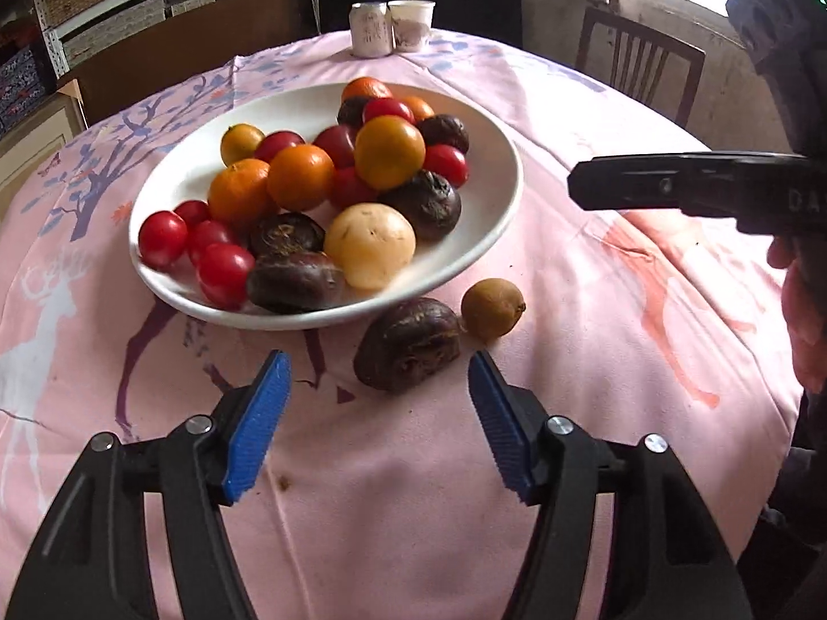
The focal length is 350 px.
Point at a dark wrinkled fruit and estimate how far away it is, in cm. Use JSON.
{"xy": [410, 343], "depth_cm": 11.8}
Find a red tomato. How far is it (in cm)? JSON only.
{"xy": [160, 240], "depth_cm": 15.6}
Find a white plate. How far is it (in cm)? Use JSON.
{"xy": [492, 194], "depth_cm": 19.1}
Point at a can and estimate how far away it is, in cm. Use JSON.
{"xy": [369, 19], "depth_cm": 42.7}
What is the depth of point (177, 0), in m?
0.803
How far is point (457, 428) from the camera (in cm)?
12.7
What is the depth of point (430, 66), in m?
0.417
